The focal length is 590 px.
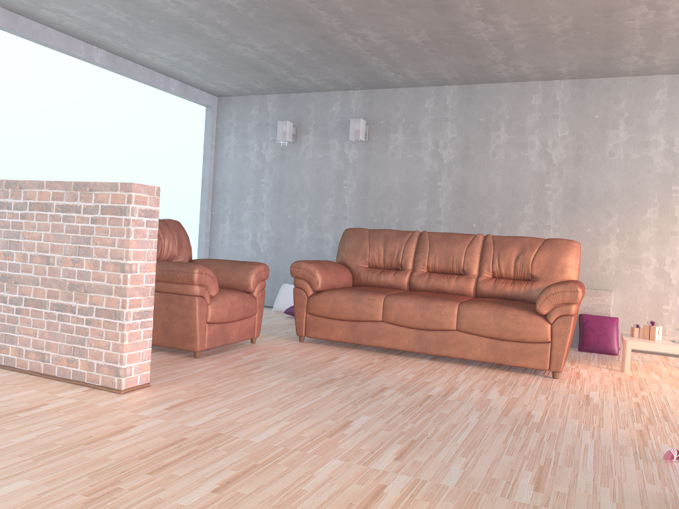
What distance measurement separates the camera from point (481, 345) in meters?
4.11

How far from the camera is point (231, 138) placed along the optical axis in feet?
23.1

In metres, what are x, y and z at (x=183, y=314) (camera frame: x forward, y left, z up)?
(3.83, 1.02, -0.39)

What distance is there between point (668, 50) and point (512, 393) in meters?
3.06

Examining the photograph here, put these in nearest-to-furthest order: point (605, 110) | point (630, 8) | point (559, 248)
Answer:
point (630, 8) < point (559, 248) < point (605, 110)

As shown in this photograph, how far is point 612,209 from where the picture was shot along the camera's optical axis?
17.6ft

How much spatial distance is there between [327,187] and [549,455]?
4.48 metres

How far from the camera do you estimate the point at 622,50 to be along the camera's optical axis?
4629mm

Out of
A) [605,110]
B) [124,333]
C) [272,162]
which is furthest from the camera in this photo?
[272,162]

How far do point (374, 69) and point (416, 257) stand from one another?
74.3 inches

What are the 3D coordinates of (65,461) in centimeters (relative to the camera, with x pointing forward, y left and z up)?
(207, 96, -73)

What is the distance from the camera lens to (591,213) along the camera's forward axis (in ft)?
17.8

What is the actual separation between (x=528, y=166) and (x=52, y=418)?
464cm

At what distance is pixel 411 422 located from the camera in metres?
2.77

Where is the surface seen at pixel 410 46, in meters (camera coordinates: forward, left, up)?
(4.85, -0.58, 1.72)

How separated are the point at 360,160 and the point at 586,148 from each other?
2.26m

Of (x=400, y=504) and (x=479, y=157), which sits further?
(x=479, y=157)

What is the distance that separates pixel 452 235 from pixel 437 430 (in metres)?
2.59

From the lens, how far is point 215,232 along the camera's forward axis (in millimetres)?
7124

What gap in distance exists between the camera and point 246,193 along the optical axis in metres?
6.94

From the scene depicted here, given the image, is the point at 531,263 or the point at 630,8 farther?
the point at 531,263

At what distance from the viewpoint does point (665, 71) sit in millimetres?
5101

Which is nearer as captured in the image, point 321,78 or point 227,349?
point 227,349
